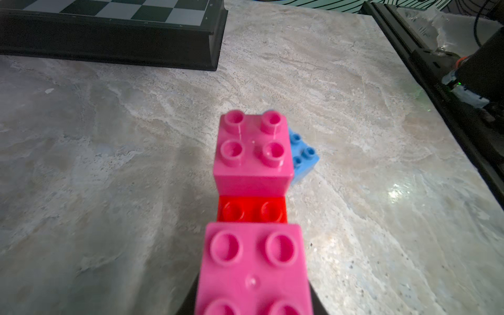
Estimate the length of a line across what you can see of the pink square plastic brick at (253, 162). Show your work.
True size ≈ 3.5 cm
Opposite edges: (253, 196), (254, 115)
Size in pixels = √((254 - 253)² + (196 - 115)²) = 81 px
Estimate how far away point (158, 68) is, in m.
0.22
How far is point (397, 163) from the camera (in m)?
0.17
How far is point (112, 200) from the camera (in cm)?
13.4
